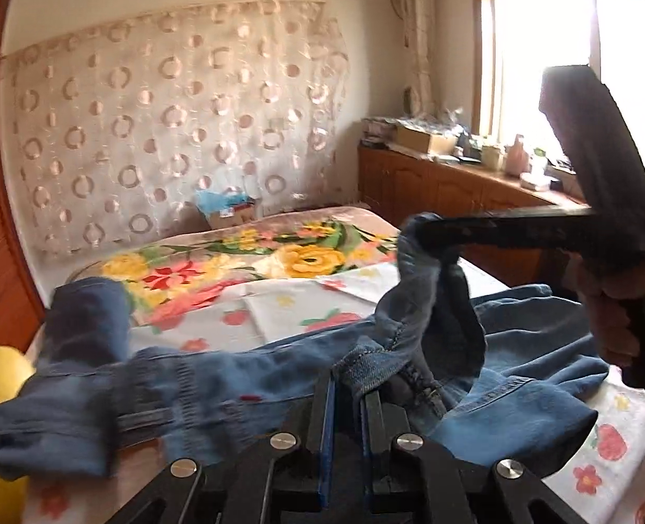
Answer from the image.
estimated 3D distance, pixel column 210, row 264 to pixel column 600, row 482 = 120 cm
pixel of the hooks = No hooks visible
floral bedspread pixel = column 261, row 311
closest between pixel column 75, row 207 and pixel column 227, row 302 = Pixel column 227, row 302
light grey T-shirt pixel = No light grey T-shirt visible
